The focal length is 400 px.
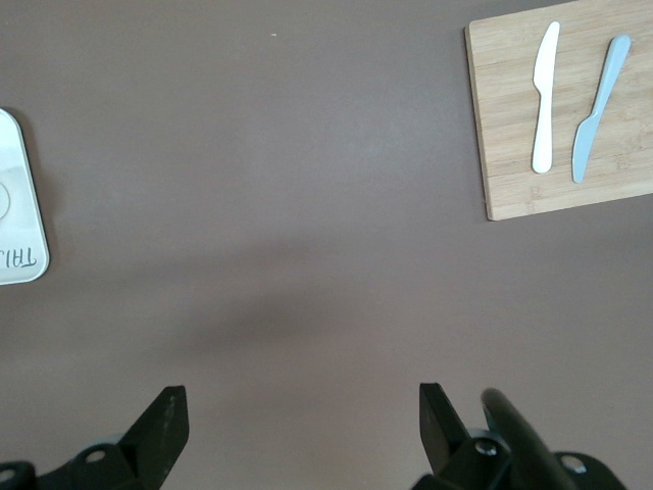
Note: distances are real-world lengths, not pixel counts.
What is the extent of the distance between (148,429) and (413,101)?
463 millimetres

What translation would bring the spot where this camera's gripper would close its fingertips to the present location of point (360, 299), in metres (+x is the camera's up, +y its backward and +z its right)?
(-0.010, -0.356, 0.052)

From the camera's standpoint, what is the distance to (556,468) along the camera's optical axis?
94 millimetres

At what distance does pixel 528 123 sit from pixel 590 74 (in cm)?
9.2

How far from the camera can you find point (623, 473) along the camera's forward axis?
0.560m

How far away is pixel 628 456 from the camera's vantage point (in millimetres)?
556

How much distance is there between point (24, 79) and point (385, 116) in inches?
17.43

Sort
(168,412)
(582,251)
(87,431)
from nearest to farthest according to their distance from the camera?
1. (168,412)
2. (582,251)
3. (87,431)

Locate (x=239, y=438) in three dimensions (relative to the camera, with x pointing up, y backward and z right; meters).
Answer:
(-0.268, -0.548, -0.125)

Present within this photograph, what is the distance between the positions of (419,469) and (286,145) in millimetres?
483

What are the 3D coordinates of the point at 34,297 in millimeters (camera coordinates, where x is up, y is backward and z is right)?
(-68, -518, -391)

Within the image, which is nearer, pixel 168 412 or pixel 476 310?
pixel 168 412

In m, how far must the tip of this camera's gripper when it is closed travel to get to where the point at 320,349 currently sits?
0.374

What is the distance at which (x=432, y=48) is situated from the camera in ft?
1.561

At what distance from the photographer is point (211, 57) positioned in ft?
1.562

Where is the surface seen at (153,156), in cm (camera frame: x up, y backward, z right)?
(11.3, -49.2, -22.0)

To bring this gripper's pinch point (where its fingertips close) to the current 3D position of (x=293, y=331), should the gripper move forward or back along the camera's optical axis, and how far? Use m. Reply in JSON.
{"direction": "forward", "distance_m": 0.362}

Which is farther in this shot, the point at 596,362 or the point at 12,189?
the point at 596,362

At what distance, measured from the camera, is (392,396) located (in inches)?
21.27

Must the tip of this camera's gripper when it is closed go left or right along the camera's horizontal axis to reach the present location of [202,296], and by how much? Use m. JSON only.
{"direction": "left", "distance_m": 0.156}

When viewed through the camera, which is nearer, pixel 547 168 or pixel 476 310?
pixel 547 168

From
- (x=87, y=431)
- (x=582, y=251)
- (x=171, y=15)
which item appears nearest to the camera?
(x=171, y=15)

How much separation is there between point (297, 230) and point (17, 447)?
0.499 m

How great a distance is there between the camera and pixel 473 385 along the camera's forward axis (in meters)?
0.538

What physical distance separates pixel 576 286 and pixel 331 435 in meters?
0.389

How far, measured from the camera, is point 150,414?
0.125 metres

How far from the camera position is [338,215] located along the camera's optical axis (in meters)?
0.504
